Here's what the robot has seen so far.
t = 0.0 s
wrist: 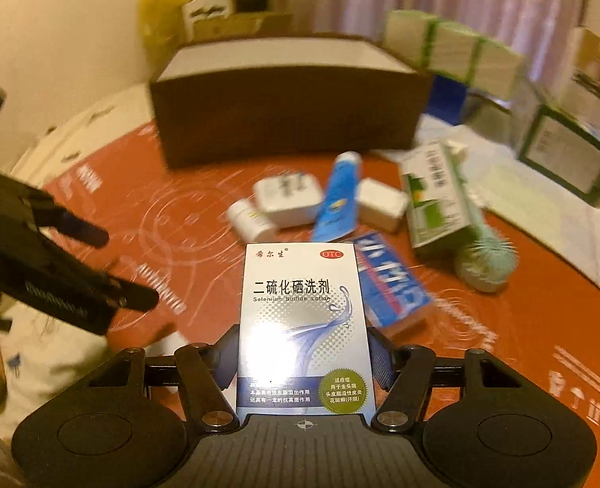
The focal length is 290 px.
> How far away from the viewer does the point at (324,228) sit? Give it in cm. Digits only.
26.4
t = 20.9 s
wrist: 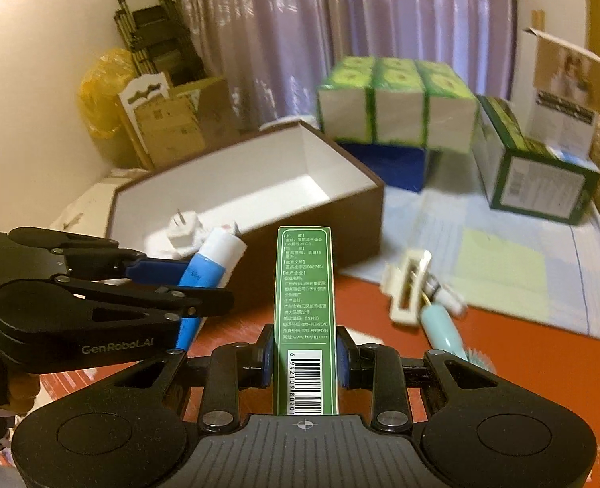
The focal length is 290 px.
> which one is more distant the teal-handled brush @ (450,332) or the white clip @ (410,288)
white clip
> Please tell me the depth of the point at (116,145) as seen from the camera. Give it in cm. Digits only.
135.4
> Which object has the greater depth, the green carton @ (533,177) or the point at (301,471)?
green carton @ (533,177)
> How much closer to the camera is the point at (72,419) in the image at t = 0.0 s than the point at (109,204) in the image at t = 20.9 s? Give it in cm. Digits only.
114.9
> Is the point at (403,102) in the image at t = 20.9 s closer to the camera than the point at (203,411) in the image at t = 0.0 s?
No
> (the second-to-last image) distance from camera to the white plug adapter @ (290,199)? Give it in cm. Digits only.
26.7
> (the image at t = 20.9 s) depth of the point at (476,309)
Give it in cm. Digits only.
31.5
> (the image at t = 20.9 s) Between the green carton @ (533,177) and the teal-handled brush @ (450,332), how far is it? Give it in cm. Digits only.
30.6
